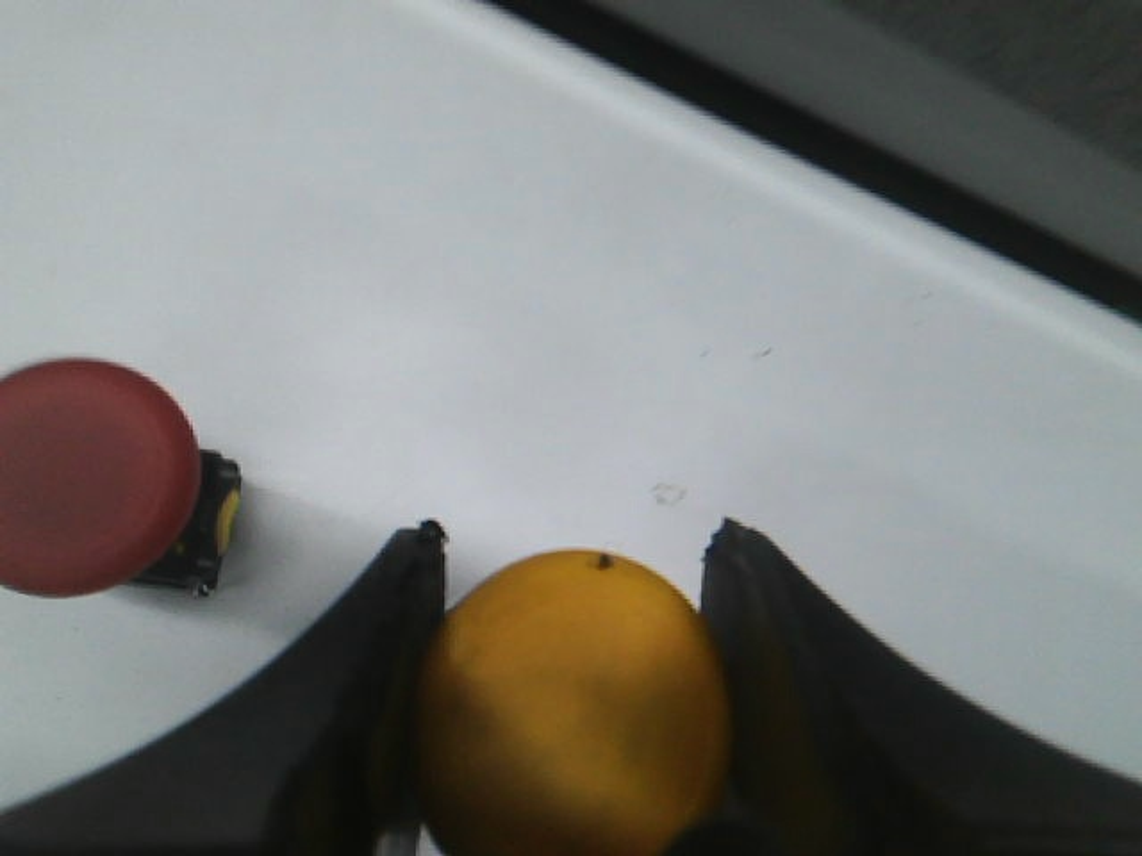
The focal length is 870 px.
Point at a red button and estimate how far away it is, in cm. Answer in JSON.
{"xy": [100, 473], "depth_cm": 14.1}
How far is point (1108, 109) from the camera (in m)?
0.223
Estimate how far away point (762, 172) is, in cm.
27.6
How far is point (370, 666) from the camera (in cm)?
8.5
